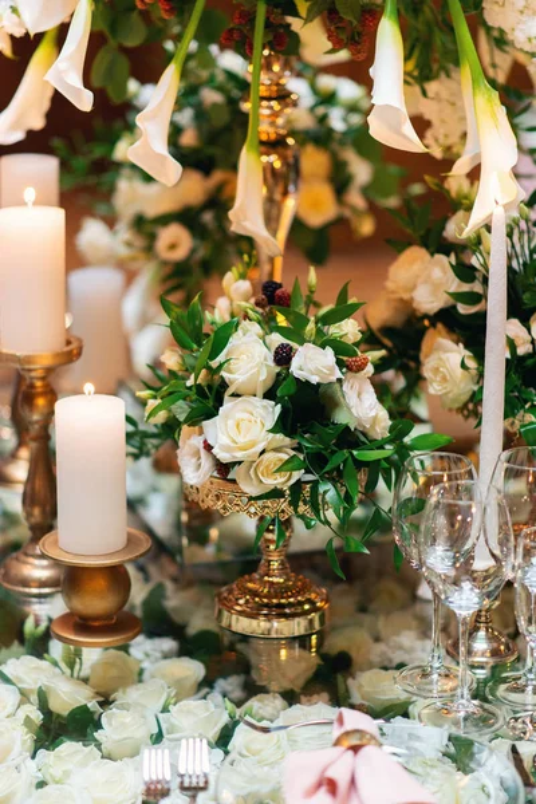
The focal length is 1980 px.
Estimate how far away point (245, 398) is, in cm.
179.0
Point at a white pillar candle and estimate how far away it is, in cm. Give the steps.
Position in the image: (90, 475)
Edge pixels: (93, 555), (103, 357)
Span in the image = √((103 - 93)² + (555 - 357)²) = 198 px
True span ≈ 18.7 cm
Distance = focal length · true span / span in the image = 1980 · 18.7 / 198 = 187.0 cm
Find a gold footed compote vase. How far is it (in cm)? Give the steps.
Position in the image: (274, 575)
Edge pixels: (227, 480), (290, 635)
Span in the image = √((290 - 227)² + (635 - 480)²) = 167 px
True span ≈ 16.4 cm
Distance = focal length · true span / span in the image = 1980 · 16.4 / 167 = 194.4 cm
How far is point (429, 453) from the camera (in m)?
1.78
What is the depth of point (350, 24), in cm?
186.7
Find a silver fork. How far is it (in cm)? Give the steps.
Position in the image: (193, 767)
Edge pixels: (192, 800), (194, 737)
Span in the image = √((194 - 192)² + (800 - 737)²) = 63 px
True span ≈ 5.3 cm
Distance = focal length · true span / span in the image = 1980 · 5.3 / 63 = 166.6 cm
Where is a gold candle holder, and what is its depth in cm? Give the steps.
Position in the image: (95, 594)
Edge pixels: (91, 646), (129, 528)
Span in the image = √((129 - 91)² + (646 - 528)²) = 124 px
True span ≈ 11.8 cm
Distance = focal length · true span / span in the image = 1980 · 11.8 / 124 = 188.4 cm
